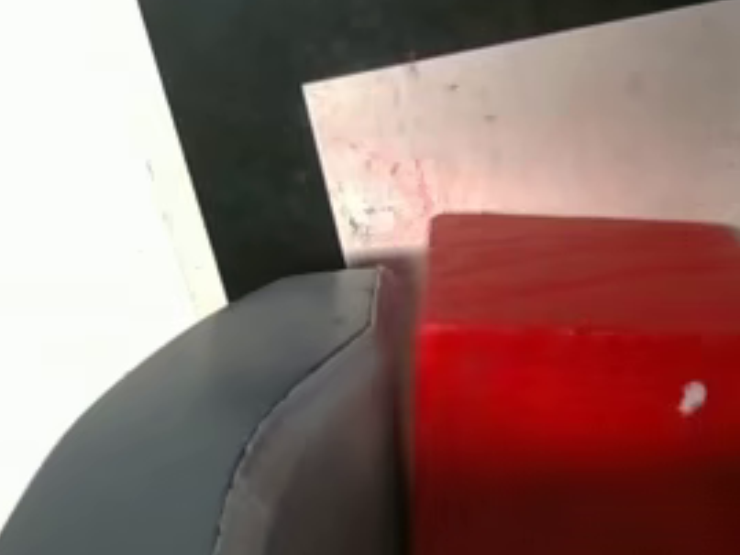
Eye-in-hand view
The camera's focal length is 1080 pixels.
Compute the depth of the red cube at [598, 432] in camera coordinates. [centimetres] 10.8
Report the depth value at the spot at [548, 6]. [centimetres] 13.5
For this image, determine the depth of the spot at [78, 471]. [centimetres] 9.1
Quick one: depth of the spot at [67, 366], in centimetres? 16.2
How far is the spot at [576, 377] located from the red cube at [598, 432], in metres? 0.006
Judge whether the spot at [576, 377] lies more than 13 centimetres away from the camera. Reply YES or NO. NO.
